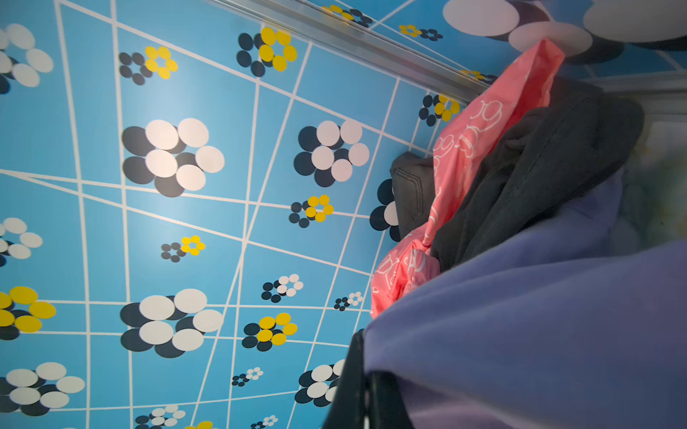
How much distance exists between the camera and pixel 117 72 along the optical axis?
0.32 metres

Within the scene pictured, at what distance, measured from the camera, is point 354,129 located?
440 mm

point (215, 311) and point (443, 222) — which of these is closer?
point (443, 222)

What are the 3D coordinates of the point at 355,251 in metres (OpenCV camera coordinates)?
(-0.012, 0.089, 0.530)

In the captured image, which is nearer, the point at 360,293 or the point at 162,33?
the point at 162,33

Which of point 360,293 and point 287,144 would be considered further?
point 360,293

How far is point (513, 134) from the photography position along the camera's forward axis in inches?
9.72

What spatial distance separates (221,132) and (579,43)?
469 millimetres

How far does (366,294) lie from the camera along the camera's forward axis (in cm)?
57.9

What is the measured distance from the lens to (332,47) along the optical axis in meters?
0.38

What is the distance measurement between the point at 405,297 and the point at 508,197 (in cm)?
14.1

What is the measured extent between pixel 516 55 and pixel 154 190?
56.0 centimetres

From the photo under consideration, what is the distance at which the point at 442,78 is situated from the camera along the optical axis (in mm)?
421

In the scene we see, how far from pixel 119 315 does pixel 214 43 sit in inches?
18.67

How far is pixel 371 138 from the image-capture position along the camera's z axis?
454mm

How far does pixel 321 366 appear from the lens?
24.43 inches

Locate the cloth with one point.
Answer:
(528, 326)

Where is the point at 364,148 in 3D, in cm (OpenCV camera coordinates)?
(0.7, -10.7, 45.8)
